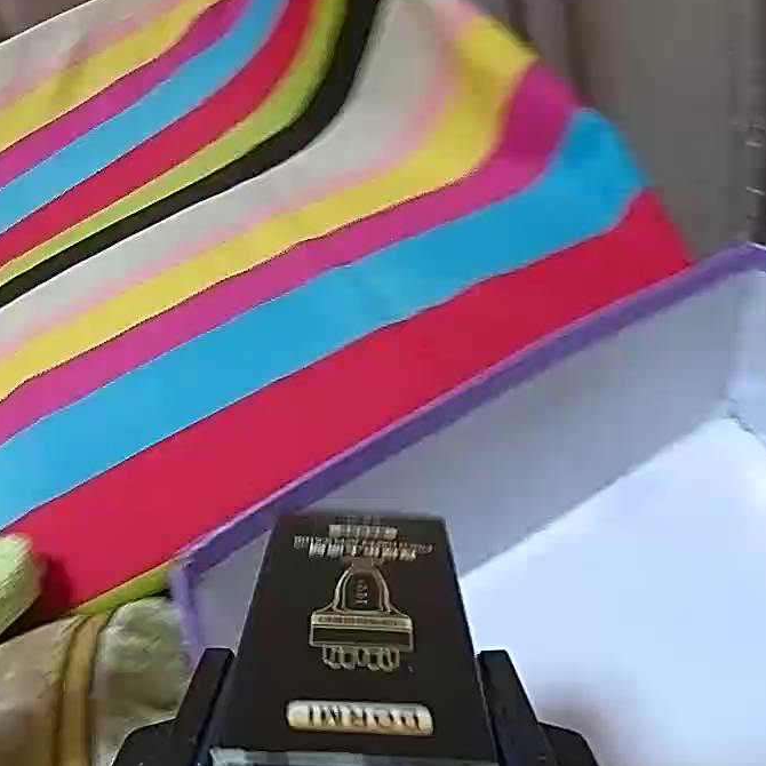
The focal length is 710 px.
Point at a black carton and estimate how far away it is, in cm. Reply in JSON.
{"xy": [358, 711], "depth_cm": 9.2}
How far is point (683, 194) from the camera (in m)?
0.863
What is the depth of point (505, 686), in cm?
10.3
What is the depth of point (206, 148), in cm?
51.1
